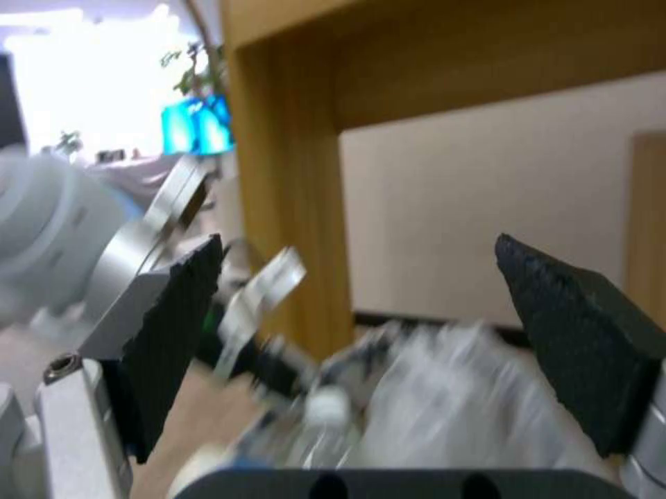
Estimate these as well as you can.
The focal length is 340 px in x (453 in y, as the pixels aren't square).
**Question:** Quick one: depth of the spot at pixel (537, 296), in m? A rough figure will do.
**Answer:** 0.10 metres

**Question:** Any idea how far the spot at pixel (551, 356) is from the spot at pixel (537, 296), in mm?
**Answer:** 14 millimetres

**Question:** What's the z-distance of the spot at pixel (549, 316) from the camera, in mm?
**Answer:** 98 millimetres

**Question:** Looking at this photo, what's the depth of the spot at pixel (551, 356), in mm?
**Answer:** 97 millimetres

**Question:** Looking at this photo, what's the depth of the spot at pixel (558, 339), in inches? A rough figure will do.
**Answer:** 4 inches

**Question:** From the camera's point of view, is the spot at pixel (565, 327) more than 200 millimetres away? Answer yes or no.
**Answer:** No

